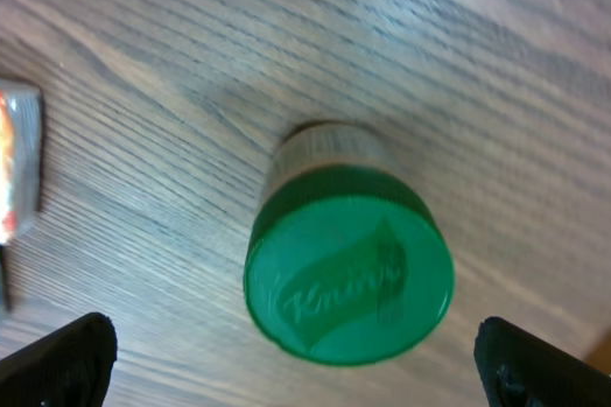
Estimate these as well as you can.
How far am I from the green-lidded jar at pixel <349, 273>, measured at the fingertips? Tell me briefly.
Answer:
Around 2 cm, I'd say.
